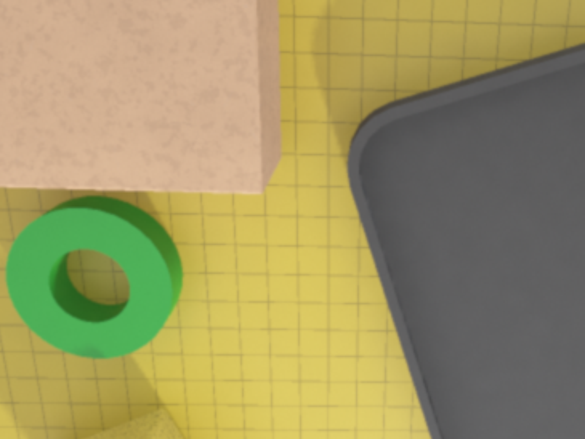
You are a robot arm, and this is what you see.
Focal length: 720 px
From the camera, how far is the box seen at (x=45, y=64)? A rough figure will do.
Around 24 cm.
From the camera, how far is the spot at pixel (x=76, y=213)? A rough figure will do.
Around 29 cm.
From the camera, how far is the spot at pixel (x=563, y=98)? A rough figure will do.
Around 28 cm.
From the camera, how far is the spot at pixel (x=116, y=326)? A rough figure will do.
Around 31 cm.
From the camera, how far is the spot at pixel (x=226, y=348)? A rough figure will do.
Around 33 cm.
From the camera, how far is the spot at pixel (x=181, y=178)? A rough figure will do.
Around 24 cm.
